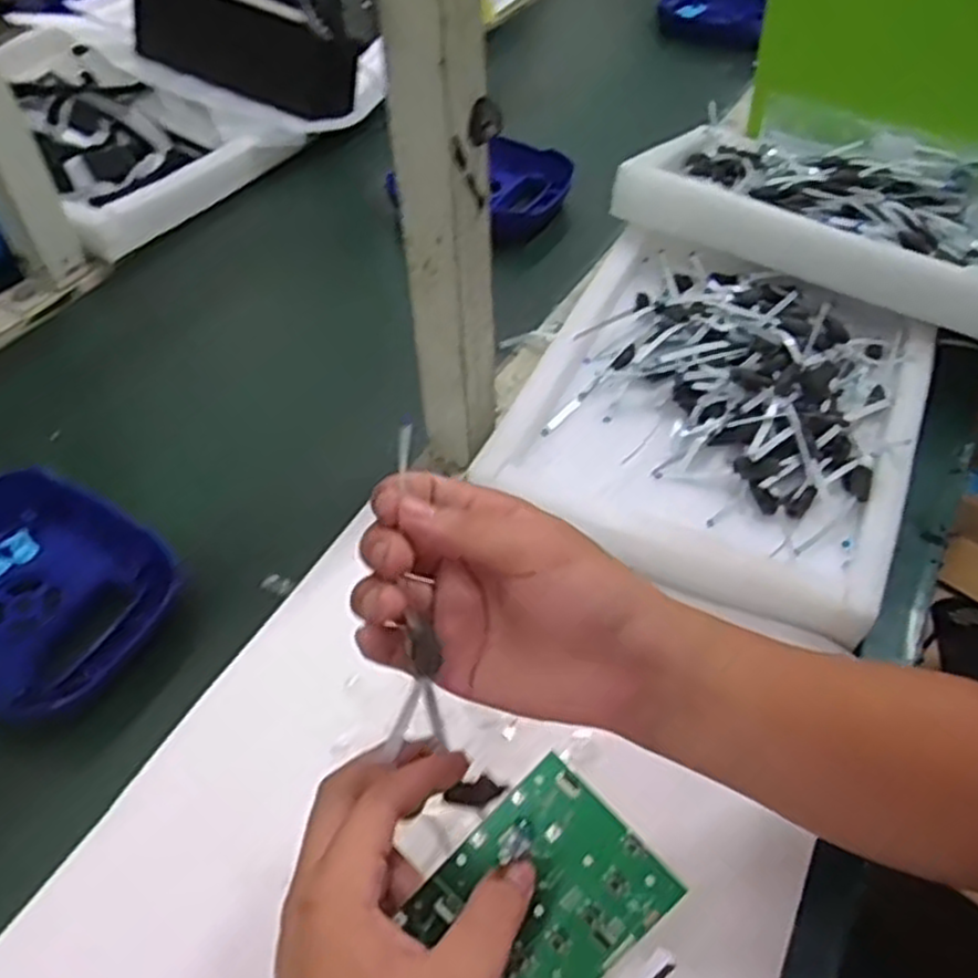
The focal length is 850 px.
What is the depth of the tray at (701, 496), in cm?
65.9
